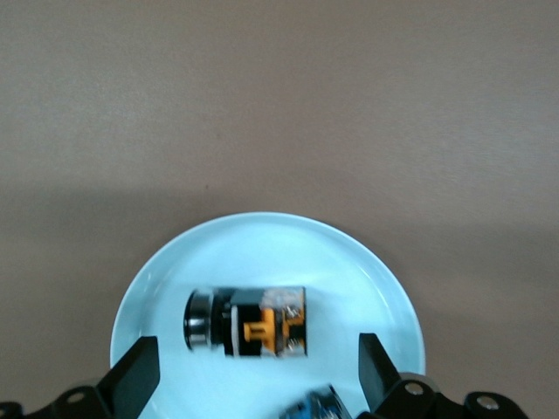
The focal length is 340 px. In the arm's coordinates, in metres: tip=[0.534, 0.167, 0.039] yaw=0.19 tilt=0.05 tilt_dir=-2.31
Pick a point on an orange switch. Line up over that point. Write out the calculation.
Orange switch: pixel (247, 321)
Where the gripper would land: (264, 326)
Offset right in the picture ≈ -0.009 m
Offset up in the picture ≈ 0.003 m
Picture right, in the arm's axes = (cos(yaw), sin(yaw)) = (cos(0.19), sin(0.19)) = (0.982, 0.189)
Picture up, in the arm's axes = (-sin(yaw), cos(yaw)) = (-0.189, 0.982)
Move = offset right * picture right + offset up * picture up = -0.009 * (0.982, 0.189) + 0.003 * (-0.189, 0.982) = (-0.009, 0.001) m
Target = tip + move = (0.534, 0.167) + (-0.009, 0.001) = (0.525, 0.168) m
Length of the move = sqrt((-0.009)^2 + 0.001^2) = 0.009 m
Lined up to begin with (within 0.02 m)? 0.009 < 0.02, so yes
